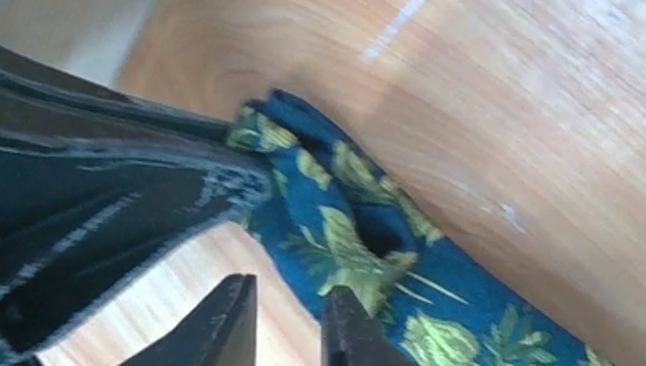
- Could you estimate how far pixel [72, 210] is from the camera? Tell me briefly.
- Estimated at 165 millimeters.
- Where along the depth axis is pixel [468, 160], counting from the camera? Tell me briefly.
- Depth: 176 millimeters.
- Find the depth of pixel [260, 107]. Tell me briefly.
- Looks like 194 millimeters.
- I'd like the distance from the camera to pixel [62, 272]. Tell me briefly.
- 170 millimeters.
